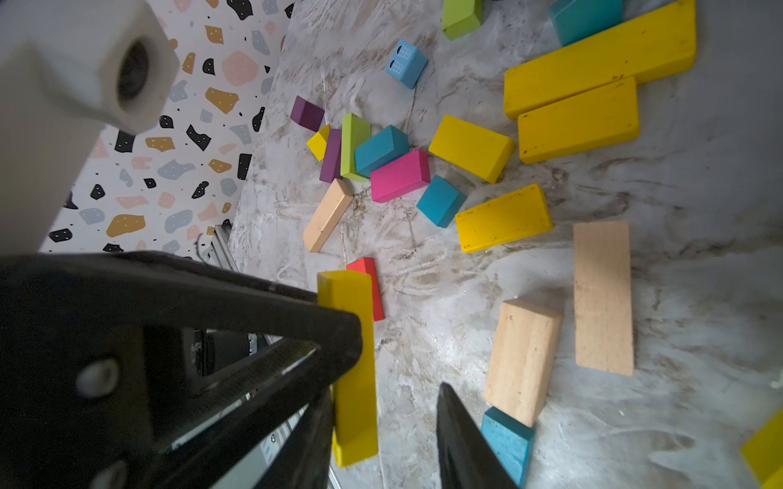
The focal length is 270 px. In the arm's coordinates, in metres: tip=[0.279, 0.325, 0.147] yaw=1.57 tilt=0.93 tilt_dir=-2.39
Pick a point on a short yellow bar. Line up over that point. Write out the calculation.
Short yellow bar: at (512, 218)
Where the gripper would land: (387, 399)
Gap right in the picture ≈ 0.010 m
Gap up in the picture ≈ 0.080 m
Picture right, in the arm's axes = (cos(yaw), sin(yaw)) = (cos(1.57), sin(1.57)) = (0.001, 1.000)
Picture up, in the arm's axes = (-sin(yaw), cos(yaw)) = (-1.000, 0.001)
Move = gap right × picture right + gap up × picture up = 0.010 × (0.001, 1.000) + 0.080 × (-1.000, 0.001) = (-0.080, 0.010) m
Target = tip + move = (0.279, 0.325) + (-0.080, 0.010) = (0.199, 0.335) m
Distance to move = √((-0.080)² + 0.010²) = 0.081 m
Lined up before the move (within 0.02 m)? 0.081 ≥ 0.02, so no
